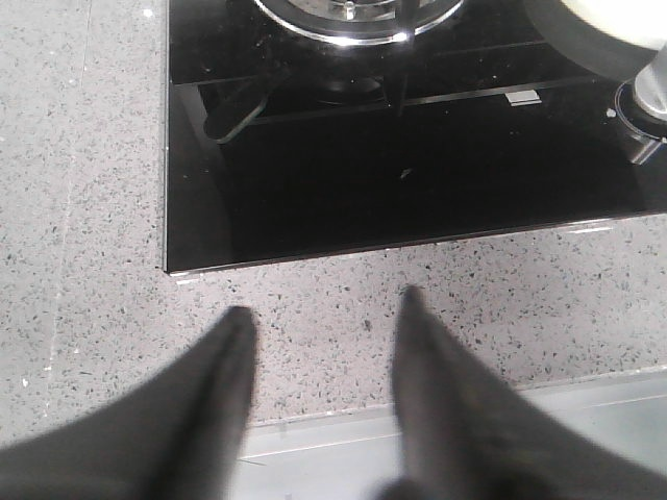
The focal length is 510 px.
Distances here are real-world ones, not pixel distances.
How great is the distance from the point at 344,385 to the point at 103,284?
0.483ft

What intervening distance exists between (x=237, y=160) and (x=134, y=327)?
0.380 ft

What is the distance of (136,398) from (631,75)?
1.213ft

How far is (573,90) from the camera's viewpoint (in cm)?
33.9

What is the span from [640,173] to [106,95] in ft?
1.14

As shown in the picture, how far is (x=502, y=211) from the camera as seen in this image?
0.30 meters

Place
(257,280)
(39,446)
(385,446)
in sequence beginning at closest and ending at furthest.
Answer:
(39,446), (385,446), (257,280)

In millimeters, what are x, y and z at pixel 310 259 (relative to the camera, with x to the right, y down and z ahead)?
(-14, 19, 294)

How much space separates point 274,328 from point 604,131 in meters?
0.24

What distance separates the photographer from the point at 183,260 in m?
0.29

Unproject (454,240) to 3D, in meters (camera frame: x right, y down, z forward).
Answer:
(0.070, 0.008, 0.298)

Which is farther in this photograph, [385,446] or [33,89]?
[33,89]

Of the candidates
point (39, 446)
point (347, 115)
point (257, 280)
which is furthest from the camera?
point (347, 115)

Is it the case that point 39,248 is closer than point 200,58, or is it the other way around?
point 39,248

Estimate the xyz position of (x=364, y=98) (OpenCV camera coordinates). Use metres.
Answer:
(0.020, -0.086, 0.342)

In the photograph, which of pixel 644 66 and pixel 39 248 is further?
pixel 644 66

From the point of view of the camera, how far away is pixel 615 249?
29.3 centimetres

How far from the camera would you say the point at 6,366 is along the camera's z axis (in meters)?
0.27

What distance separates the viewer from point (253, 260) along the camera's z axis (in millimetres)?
293

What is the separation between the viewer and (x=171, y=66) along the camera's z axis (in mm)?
360

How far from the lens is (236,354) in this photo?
0.10 m

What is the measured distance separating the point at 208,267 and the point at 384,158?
0.411 ft

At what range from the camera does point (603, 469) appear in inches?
2.52
